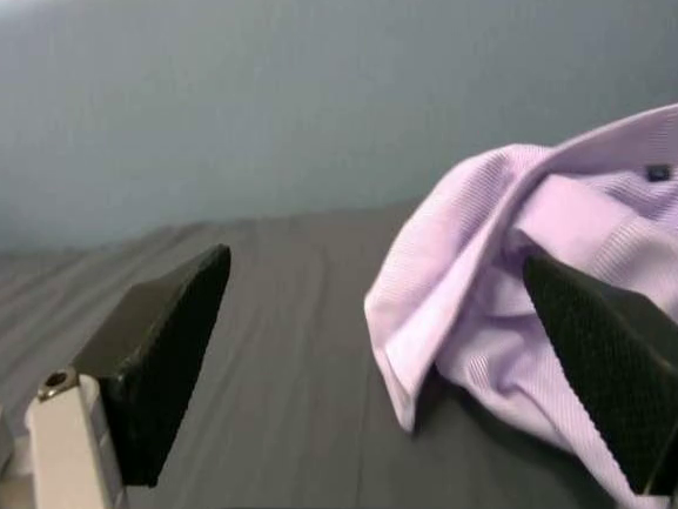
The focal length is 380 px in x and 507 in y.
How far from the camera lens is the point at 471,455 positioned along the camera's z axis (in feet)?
0.806

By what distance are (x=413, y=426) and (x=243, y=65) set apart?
0.520m

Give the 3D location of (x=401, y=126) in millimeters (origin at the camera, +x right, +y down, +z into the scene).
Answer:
(97, -151, 607)

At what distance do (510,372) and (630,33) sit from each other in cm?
48.6

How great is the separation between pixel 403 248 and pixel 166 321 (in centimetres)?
22.5

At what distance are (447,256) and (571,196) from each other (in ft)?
0.269

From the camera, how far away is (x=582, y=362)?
0.345 feet

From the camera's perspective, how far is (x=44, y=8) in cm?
65.5

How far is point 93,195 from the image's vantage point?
0.754m

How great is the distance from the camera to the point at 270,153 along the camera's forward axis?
2.165ft

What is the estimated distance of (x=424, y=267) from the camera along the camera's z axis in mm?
279

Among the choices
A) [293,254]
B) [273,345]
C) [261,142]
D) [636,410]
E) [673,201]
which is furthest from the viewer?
[261,142]

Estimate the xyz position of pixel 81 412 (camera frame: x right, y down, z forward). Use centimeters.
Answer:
(-4.5, 2.1, 6.7)

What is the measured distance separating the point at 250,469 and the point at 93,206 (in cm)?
67.0

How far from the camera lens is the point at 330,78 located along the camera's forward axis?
605mm

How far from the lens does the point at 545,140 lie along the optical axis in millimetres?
576

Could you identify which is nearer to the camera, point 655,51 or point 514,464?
point 514,464

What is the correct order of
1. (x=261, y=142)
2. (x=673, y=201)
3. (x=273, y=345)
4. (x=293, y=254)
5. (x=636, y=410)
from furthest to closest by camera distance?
(x=261, y=142)
(x=293, y=254)
(x=273, y=345)
(x=673, y=201)
(x=636, y=410)

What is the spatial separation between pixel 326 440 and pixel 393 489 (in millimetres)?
58

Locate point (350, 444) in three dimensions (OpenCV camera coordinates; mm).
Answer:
(8, 102, 272)

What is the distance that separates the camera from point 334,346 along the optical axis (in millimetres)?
352

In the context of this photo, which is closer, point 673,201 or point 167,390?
point 167,390

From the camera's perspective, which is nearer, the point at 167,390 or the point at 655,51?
the point at 167,390
